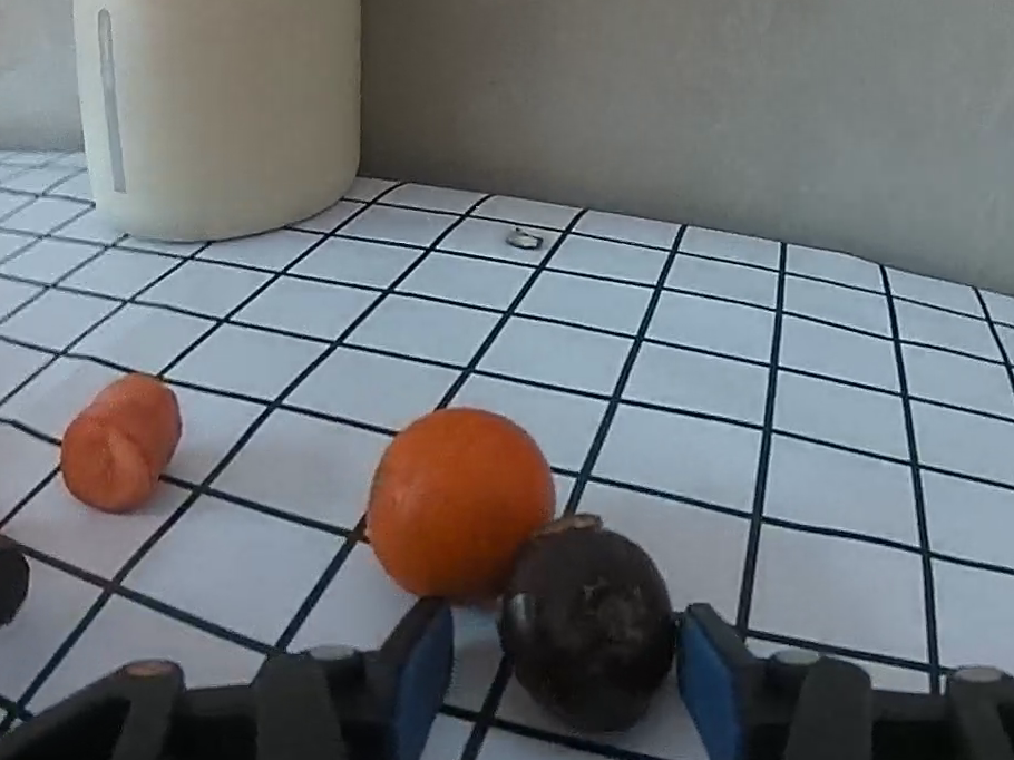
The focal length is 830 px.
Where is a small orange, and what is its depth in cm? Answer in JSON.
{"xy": [459, 494], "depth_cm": 16.3}
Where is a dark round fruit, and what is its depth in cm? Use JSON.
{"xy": [588, 634], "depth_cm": 13.3}
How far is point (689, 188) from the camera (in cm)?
39.1
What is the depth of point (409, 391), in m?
0.255
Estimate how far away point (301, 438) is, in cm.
23.2
